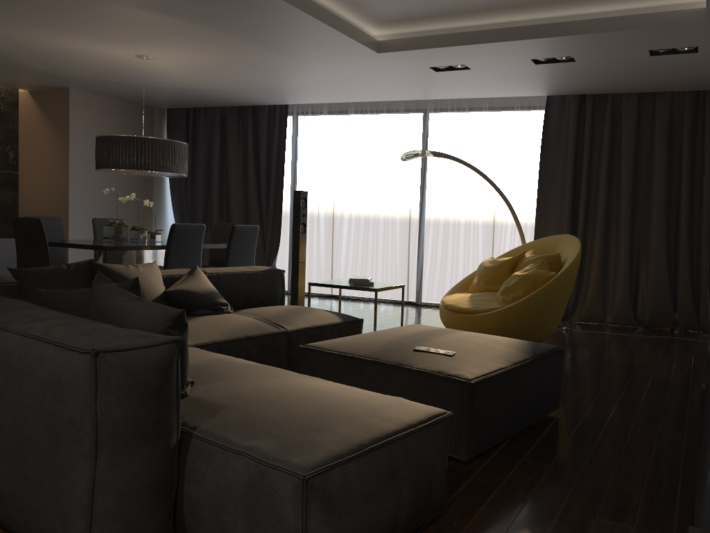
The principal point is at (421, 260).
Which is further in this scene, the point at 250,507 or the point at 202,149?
the point at 202,149

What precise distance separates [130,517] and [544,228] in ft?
18.9

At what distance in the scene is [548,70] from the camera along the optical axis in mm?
5615

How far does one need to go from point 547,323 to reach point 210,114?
6015 millimetres

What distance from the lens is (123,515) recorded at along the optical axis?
1.66 meters

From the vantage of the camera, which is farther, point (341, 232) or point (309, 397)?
point (341, 232)

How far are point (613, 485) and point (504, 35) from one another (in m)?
3.54

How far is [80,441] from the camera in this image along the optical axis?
1.62 meters

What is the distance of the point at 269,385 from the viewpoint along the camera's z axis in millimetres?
2238

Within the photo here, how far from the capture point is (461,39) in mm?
4958

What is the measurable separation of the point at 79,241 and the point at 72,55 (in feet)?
6.03

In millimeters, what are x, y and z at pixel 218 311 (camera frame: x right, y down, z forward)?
(-1229, 306, 3673)

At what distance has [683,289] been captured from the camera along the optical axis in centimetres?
648

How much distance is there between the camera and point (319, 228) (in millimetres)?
8194

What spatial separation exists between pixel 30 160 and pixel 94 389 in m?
7.45

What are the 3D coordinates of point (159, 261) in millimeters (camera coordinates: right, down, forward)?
(-2569, 15, 5958)

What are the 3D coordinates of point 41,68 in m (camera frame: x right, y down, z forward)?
(-3.97, -2.00, 6.37)

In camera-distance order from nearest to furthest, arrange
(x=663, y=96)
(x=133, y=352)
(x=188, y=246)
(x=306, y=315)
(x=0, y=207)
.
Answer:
(x=133, y=352) < (x=306, y=315) < (x=188, y=246) < (x=663, y=96) < (x=0, y=207)

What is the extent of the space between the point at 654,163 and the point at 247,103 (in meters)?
5.00

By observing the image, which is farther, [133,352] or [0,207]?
[0,207]

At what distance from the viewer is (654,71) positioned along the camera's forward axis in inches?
217

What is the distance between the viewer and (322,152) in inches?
321

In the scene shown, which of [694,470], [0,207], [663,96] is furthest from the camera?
[0,207]
